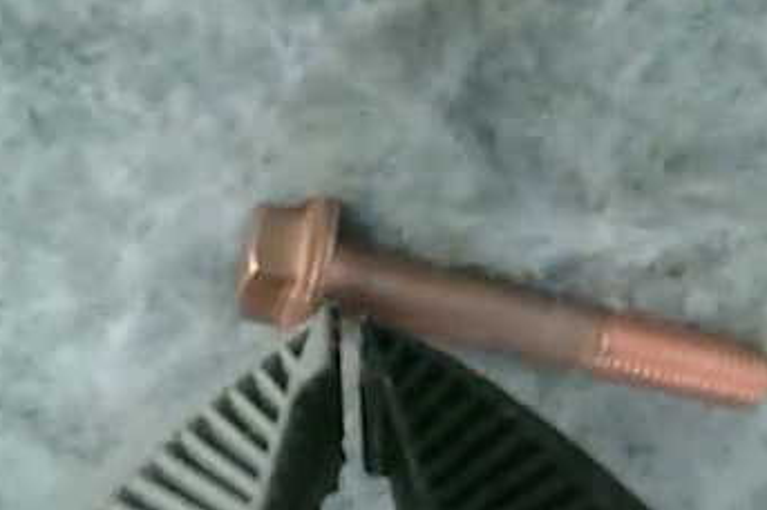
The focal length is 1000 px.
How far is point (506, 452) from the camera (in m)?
0.10
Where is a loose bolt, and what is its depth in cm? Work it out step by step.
Position in the image: (493, 318)
Edge pixels: (241, 253), (735, 336)
Apparent span = √((735 - 241)² + (336 - 253)²) = 501 px
Physical span ≈ 6.7 cm
Depth = focal length × physical span / apparent span = 1000 × 6.7 / 501 = 13.4 cm
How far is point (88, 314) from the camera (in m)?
0.13
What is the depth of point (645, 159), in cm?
12.7
